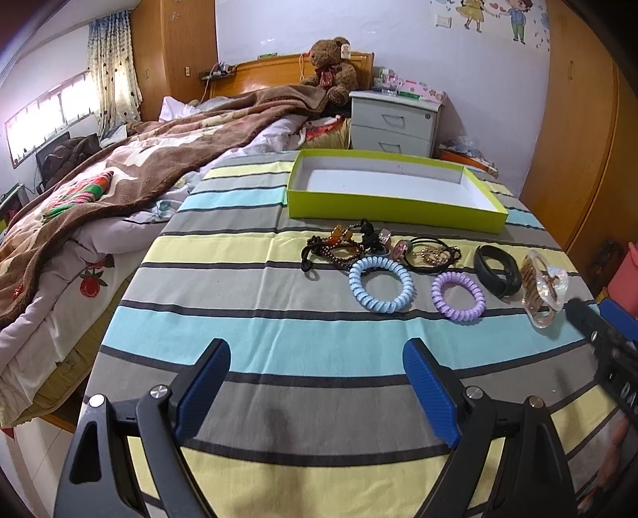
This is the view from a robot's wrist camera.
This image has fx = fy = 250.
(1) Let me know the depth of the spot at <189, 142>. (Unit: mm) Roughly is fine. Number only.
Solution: 771
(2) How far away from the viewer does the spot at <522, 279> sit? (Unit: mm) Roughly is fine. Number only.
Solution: 192
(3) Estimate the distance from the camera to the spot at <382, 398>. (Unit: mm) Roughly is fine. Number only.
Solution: 134
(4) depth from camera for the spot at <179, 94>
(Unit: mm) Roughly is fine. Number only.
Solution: 1376
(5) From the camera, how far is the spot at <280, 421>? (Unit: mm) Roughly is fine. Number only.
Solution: 125
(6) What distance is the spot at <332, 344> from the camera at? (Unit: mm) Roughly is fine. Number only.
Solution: 163
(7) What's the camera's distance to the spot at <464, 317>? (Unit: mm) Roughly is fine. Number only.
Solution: 168
